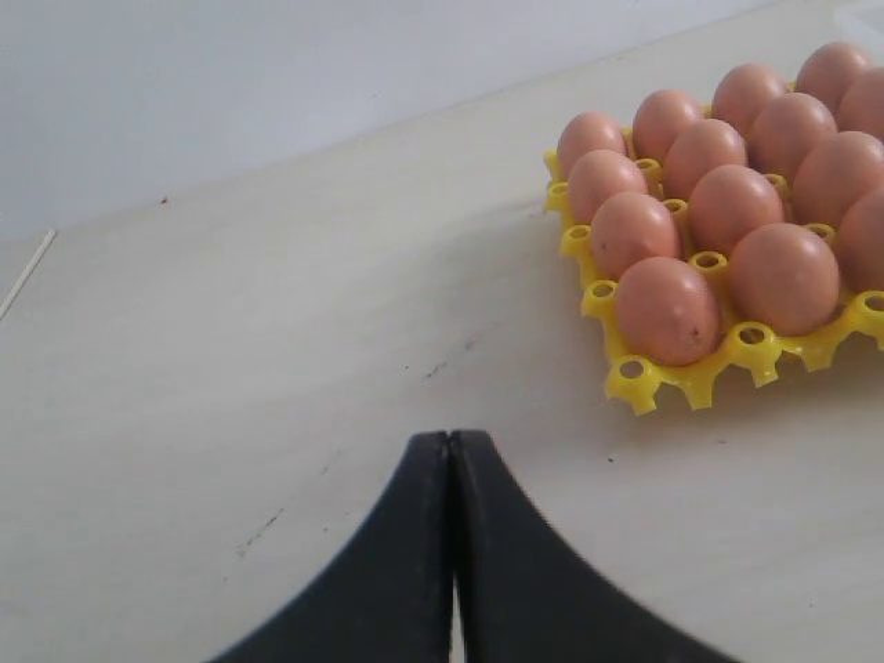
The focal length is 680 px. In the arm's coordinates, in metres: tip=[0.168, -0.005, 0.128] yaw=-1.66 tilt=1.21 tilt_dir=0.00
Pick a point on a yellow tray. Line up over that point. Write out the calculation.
Yellow tray: pixel (649, 388)
Going straight down, the gripper lands: below the picture
Offset right in the picture ≈ 0.058 m
Offset up in the picture ≈ 0.118 m
Picture right, in the arm's axes = (cos(yaw), sin(yaw)) = (cos(-1.66), sin(-1.66)) = (-0.089, -0.996)
Picture up, in the arm's axes = (-sin(yaw), cos(yaw)) = (0.996, -0.089)
Move = offset right * picture right + offset up * picture up = 0.058 * (-0.089, -0.996) + 0.118 * (0.996, -0.089) = (0.112, -0.068) m
Target = tip + move = (0.168, -0.005) + (0.112, -0.068) = (0.280, -0.073) m
Length of the move = sqrt(0.112^2 + (-0.068)^2) = 0.131 m
Lined up already (within 0.02 m)? 0.131 >= 0.02, so no
